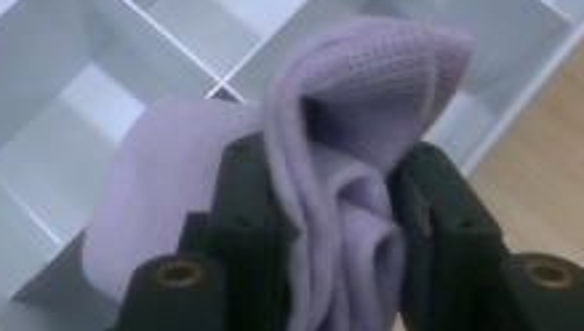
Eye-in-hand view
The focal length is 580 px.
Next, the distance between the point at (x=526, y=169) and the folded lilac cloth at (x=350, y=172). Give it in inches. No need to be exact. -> 6 in.
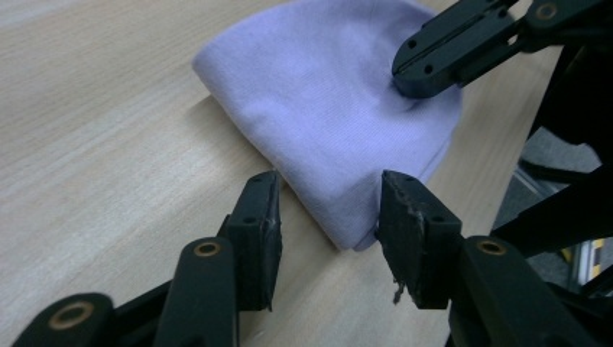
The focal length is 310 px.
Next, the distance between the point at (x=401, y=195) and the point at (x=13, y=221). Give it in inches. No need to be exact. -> 4 in.
